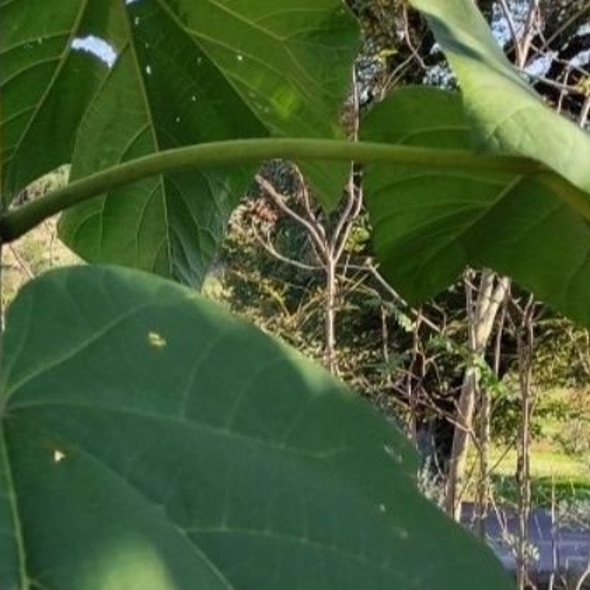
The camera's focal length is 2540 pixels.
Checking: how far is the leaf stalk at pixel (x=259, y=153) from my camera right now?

130.3cm

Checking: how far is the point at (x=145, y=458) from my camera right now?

120.2cm

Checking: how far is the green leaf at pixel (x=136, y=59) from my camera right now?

175.2cm

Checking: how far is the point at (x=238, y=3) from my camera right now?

164.5cm

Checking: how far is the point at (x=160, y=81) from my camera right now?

175.4cm

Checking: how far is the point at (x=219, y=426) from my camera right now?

120.2cm

